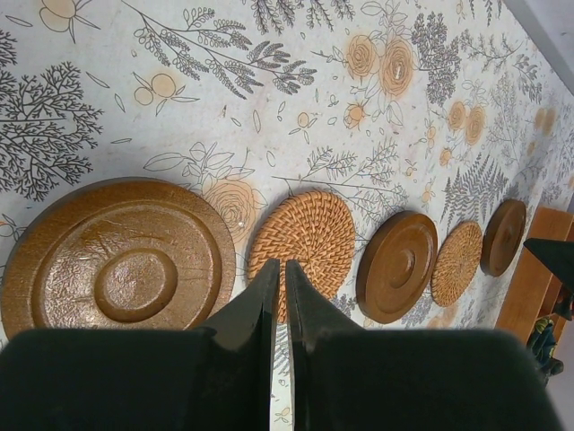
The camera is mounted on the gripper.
(1) Looking at this photo, what's the depth of the point at column 82, row 408? Give it in cm.
Solution: 3.0 centimetres.
(2) Pick the nearer of the point at column 496, row 156 and the point at column 204, row 74.
Solution: The point at column 204, row 74.
(3) Depth comparison between the point at column 292, row 312 and the point at column 103, row 296: which is farther?
Solution: The point at column 103, row 296.
(4) Tell me how far into the scene the point at column 326, row 280 sits, measured from the camera. Give it in cm.
Solution: 27.0 centimetres.
